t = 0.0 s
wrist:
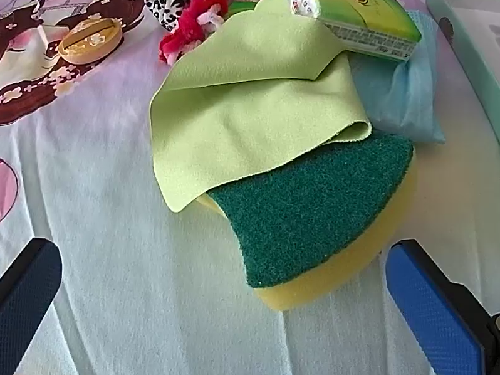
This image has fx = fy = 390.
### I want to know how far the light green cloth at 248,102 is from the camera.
Roughly 0.174 m

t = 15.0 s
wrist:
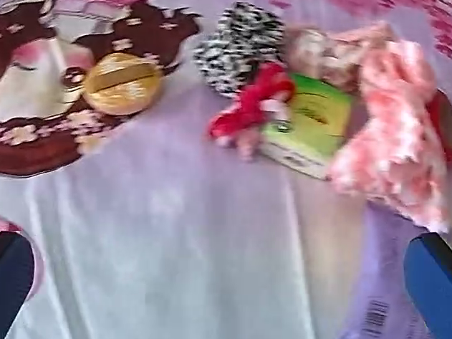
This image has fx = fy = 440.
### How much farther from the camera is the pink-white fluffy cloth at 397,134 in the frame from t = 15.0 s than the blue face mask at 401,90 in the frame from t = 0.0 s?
0.038 m

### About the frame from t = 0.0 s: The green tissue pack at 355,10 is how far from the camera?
Roughly 0.171 m

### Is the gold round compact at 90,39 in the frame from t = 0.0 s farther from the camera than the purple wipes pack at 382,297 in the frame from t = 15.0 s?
Yep

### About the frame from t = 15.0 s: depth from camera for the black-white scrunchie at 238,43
Roughly 0.274 m

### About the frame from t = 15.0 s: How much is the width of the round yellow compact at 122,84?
Roughly 0.054 m

